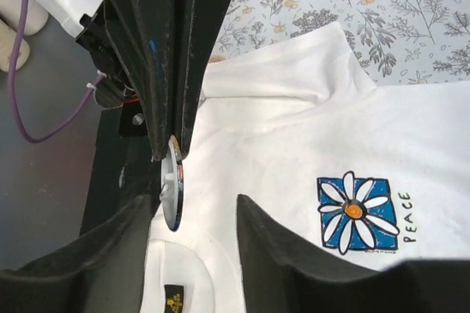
Lateral shift needed to align the end effector with the white cloth located at [358, 165], in meters? A rough figure will do. Count right as positive.
Answer:
0.17
How far does the hand need to go straight ahead to be even with the white cloth located at [358, 165], in meters? A rough figure will do.
Answer:
0.14
